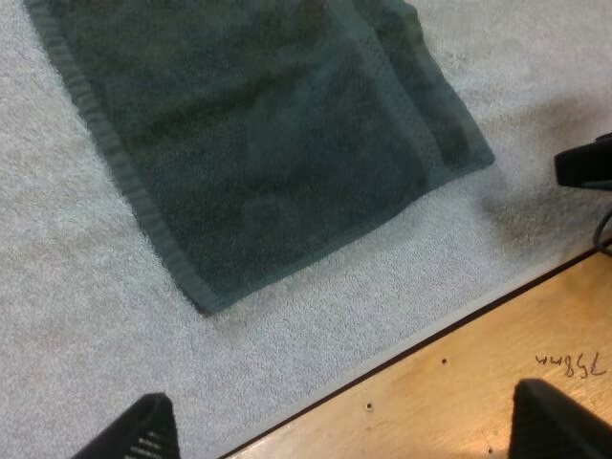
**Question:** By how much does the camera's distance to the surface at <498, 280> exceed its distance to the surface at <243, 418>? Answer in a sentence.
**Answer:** It's 104 mm deeper.

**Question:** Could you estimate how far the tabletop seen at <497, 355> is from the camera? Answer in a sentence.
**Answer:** I'd estimate 439 mm.

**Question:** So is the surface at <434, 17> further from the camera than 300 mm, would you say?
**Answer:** yes

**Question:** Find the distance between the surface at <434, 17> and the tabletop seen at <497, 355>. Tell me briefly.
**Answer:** ~296 mm

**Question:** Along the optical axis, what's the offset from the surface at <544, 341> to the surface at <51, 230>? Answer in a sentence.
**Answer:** My estimate is -110 mm.

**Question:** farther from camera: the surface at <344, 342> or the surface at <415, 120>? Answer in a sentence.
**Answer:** The surface at <415, 120> is farther.

